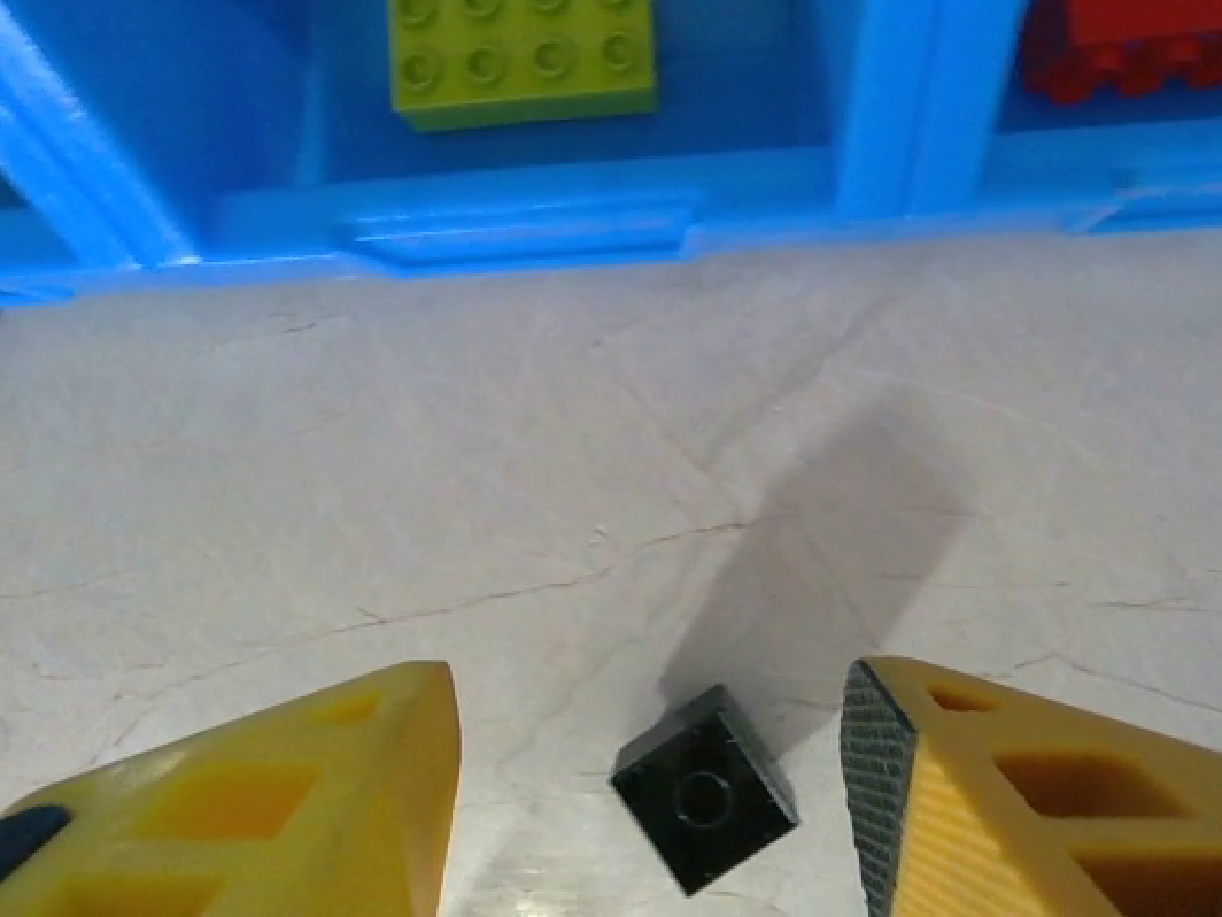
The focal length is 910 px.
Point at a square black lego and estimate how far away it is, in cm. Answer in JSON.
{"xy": [701, 784], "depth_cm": 20.4}
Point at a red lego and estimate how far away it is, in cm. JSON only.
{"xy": [1202, 14], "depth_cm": 18.8}
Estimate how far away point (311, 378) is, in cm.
24.0
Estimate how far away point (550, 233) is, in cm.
18.8
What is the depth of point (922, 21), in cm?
13.8
